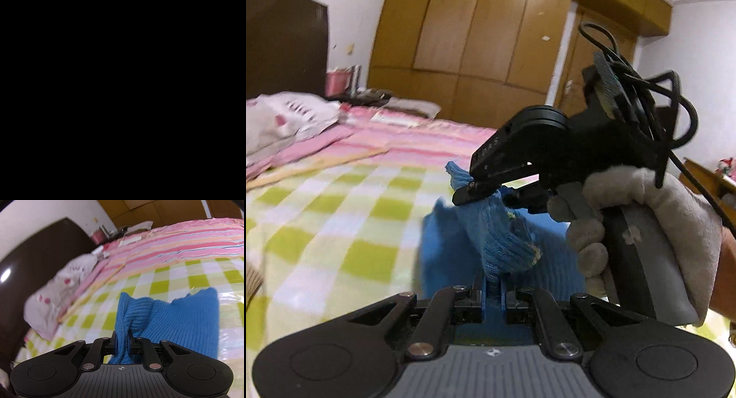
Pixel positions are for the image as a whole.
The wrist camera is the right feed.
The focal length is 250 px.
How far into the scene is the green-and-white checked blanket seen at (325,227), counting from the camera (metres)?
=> 0.263
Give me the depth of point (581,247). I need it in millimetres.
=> 153
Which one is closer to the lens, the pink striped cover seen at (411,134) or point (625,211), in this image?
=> point (625,211)
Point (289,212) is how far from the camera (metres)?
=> 0.269
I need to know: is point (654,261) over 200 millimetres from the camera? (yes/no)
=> No
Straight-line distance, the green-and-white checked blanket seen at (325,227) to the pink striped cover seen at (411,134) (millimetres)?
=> 628
